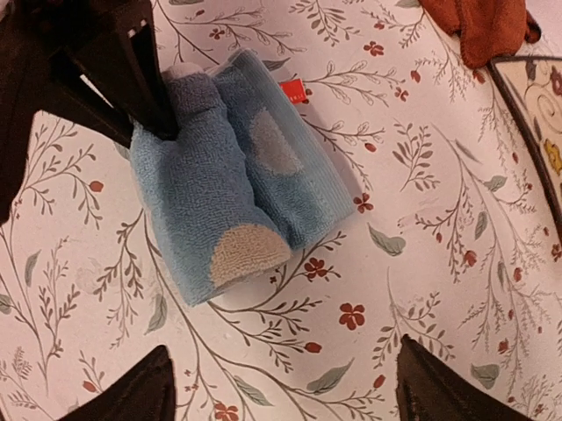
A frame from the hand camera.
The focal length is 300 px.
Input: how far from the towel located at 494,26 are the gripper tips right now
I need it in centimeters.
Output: 33.1 centimeters
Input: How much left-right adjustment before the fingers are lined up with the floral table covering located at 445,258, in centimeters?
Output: right 10.6 centimeters
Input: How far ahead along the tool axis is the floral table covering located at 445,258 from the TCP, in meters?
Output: 0.081 meters
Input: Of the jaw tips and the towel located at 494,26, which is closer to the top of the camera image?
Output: the towel located at 494,26
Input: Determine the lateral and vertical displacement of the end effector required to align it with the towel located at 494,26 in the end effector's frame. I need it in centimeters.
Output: right 20.9 centimeters, up 16.2 centimeters
